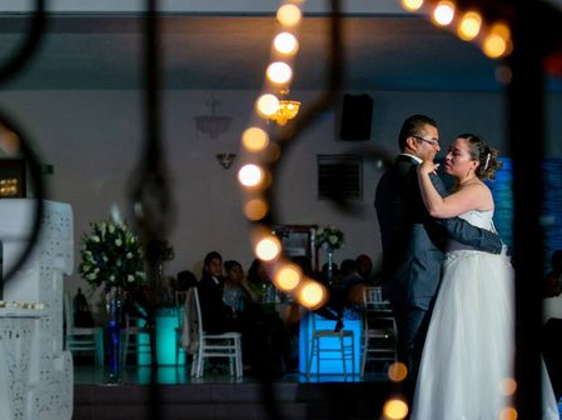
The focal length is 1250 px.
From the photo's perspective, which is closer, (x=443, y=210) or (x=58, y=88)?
(x=443, y=210)

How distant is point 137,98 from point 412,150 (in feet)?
34.1

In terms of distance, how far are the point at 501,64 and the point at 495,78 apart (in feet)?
44.9

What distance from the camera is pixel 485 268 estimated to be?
546 cm

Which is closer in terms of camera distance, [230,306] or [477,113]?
[230,306]

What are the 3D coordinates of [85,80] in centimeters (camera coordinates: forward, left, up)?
(1414, 221, 147)

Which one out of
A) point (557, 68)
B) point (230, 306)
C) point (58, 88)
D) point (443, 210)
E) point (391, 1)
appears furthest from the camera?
point (58, 88)

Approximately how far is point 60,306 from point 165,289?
16.7 feet

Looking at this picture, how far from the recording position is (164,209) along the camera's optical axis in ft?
3.05

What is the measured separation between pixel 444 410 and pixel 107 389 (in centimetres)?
505

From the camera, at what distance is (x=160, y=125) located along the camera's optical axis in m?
0.99

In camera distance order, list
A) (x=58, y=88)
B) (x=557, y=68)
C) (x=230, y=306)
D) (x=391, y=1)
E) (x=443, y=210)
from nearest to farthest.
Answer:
(x=557, y=68) < (x=443, y=210) < (x=391, y=1) < (x=230, y=306) < (x=58, y=88)

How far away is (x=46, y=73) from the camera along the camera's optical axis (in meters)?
13.6

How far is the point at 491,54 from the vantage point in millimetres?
887

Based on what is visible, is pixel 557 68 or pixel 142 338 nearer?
pixel 557 68

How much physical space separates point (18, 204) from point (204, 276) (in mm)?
3098

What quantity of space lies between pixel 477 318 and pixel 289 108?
20.5 ft

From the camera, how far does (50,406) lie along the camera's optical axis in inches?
330

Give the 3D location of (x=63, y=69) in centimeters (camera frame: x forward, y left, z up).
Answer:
(1340, 234, 151)

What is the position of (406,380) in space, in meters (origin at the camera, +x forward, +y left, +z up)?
(5.49, -0.54, -0.74)

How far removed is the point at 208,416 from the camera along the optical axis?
9835 mm

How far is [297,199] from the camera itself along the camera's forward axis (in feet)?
49.6

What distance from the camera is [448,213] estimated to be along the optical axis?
17.1 feet
